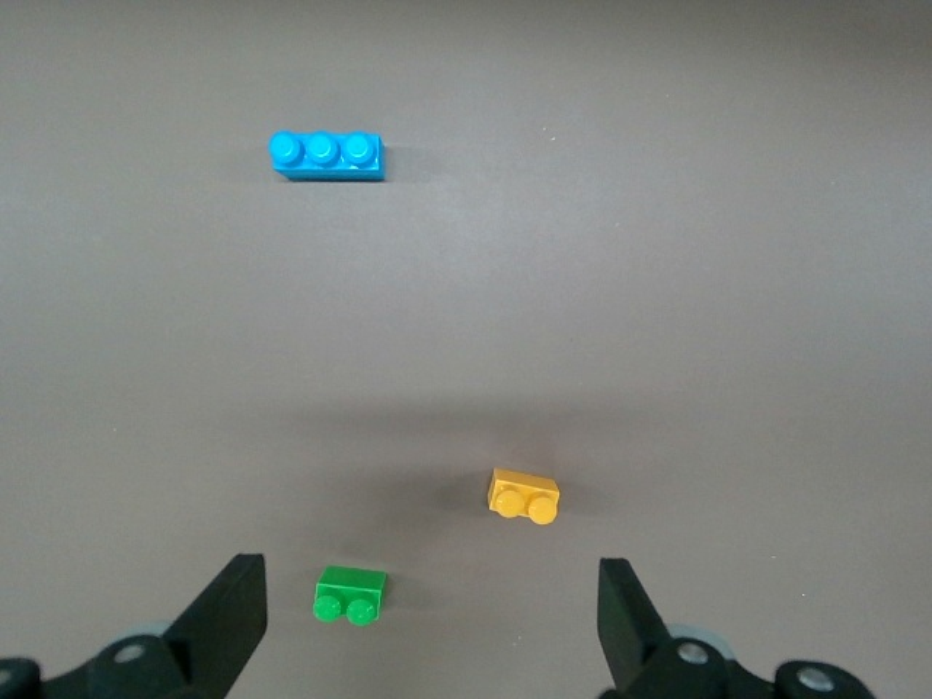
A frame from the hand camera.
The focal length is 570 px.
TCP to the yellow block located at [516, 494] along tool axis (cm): 35.3
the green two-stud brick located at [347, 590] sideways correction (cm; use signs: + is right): -10.7
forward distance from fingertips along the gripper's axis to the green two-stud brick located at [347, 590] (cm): 35.4
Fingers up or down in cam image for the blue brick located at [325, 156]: up
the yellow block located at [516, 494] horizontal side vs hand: right
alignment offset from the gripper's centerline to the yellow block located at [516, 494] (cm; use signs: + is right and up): (5.2, -9.8)
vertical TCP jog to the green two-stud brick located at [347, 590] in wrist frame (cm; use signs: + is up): -19.3
